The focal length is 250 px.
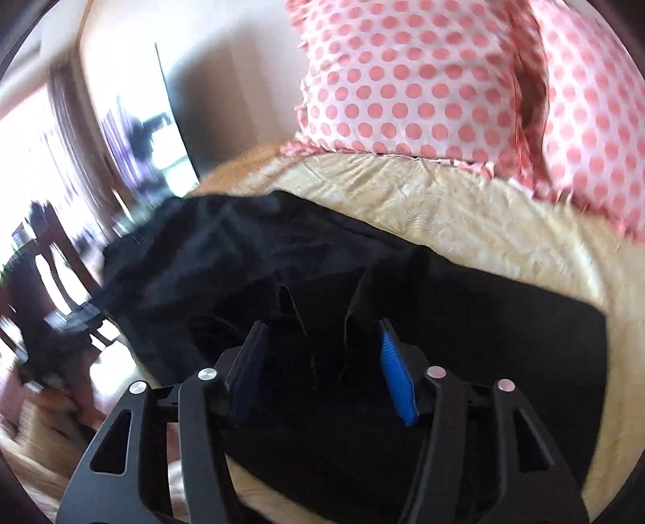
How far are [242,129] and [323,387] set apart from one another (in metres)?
0.854

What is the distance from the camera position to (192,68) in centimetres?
61.0

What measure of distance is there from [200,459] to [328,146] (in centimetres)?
51.9

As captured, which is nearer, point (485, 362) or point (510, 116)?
point (485, 362)

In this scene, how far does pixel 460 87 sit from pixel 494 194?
18.1cm

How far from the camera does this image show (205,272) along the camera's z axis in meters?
0.240

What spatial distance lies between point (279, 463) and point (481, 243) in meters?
0.255

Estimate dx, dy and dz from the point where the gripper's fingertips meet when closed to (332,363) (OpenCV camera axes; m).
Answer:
(0.005, 0.025, 0.014)

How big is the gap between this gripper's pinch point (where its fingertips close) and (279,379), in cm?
5.6

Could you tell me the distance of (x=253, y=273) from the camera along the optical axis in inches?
9.08

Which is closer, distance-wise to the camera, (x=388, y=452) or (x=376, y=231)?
(x=388, y=452)

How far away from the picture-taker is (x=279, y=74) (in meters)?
0.537

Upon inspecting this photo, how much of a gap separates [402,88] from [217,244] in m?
0.369

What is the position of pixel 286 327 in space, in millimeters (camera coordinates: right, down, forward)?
(-27, 49, 182)

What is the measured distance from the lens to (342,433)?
0.120m

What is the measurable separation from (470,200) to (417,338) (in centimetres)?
21.6

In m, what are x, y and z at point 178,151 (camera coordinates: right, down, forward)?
(-0.530, -0.412, 0.747)

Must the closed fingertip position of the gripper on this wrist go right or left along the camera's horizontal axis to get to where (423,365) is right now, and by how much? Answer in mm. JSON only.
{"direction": "right", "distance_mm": 36}

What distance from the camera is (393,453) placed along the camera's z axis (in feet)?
0.343

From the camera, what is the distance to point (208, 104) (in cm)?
72.8

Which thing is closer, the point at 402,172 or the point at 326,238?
the point at 326,238

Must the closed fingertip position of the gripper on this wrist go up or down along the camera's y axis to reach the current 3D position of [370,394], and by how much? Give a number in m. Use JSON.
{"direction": "down", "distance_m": 0.044}

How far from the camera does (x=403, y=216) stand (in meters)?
0.267

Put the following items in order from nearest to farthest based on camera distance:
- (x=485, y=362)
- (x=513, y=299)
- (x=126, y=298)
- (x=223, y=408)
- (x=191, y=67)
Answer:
(x=223, y=408)
(x=485, y=362)
(x=513, y=299)
(x=126, y=298)
(x=191, y=67)

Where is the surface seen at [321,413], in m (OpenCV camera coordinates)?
(0.000, 0.092, 0.132)

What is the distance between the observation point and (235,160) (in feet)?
1.893

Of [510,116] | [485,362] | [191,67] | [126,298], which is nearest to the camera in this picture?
[485,362]
